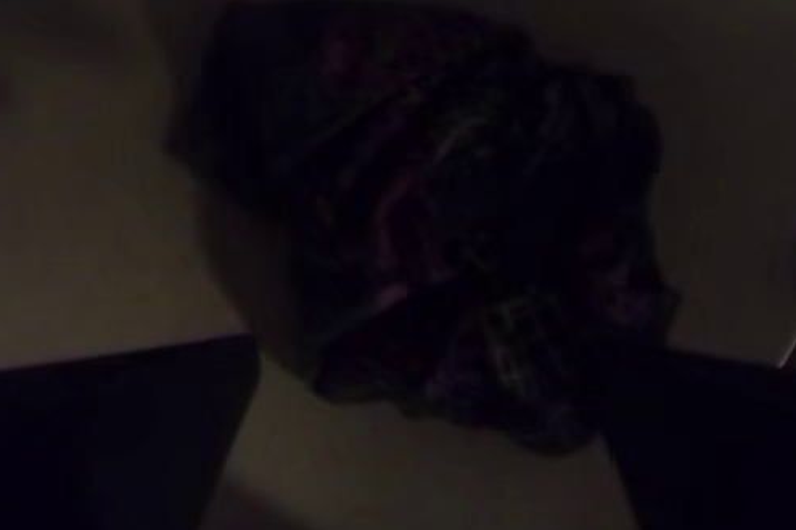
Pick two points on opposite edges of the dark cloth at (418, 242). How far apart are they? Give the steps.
True size ≈ 14.0 cm
Edge pixels: (380, 397), (474, 17)
Size in pixels = √((474 − 380)² + (397 − 17)²) = 391 px
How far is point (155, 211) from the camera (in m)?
0.200
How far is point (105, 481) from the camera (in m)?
0.057
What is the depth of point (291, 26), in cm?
17.6
